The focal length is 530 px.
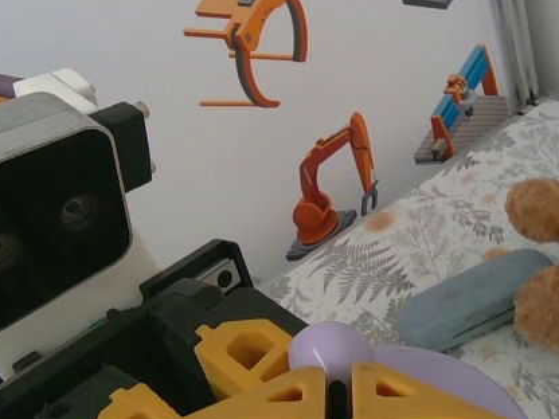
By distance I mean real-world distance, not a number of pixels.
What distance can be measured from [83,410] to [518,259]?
0.455 meters

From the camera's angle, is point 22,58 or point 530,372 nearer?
point 530,372

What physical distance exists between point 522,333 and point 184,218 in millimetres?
435

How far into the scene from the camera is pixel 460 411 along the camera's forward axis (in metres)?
0.072

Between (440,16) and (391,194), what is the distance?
27.0 cm

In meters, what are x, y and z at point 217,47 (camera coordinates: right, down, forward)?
(-0.073, -0.193, 0.638)

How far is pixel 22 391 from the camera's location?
0.448 feet

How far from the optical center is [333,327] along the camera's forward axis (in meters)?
0.101

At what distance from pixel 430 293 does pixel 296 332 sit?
0.403 m

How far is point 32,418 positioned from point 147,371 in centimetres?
3.0

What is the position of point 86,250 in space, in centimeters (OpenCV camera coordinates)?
(-5.0, 1.1, 14.4)

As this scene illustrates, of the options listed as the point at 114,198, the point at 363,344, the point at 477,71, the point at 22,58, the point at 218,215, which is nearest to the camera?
the point at 363,344

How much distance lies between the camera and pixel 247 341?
0.140 metres

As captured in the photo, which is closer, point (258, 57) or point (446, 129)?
point (258, 57)

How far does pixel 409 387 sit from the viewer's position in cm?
8.1

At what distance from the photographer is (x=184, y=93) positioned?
25.36 inches

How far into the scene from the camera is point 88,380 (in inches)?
5.35

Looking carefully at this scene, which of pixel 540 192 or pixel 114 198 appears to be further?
pixel 540 192

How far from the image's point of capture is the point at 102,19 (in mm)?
584

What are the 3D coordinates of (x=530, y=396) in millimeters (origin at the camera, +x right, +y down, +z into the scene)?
(207, 156, 419)

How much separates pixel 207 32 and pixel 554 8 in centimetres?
50.7

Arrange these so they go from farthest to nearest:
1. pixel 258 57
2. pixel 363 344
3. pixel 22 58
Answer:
pixel 258 57
pixel 22 58
pixel 363 344

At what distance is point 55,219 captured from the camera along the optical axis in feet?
0.433
